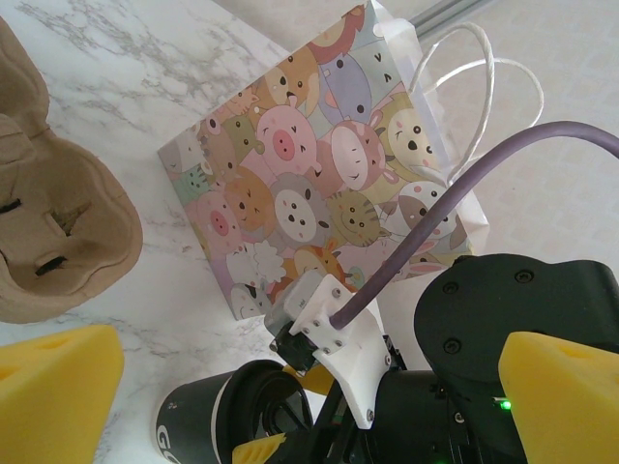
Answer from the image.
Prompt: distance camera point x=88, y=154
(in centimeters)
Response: I'd say 26.6 centimeters.

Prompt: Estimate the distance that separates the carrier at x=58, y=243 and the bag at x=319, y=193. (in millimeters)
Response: ~200 millimeters

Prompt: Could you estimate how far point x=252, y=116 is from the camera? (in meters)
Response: About 0.332 meters.

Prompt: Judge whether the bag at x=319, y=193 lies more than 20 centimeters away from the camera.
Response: yes

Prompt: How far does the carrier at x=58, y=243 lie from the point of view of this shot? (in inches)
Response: That's 10.6 inches.

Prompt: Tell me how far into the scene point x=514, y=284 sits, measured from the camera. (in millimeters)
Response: Somewhere near 135 millimeters.

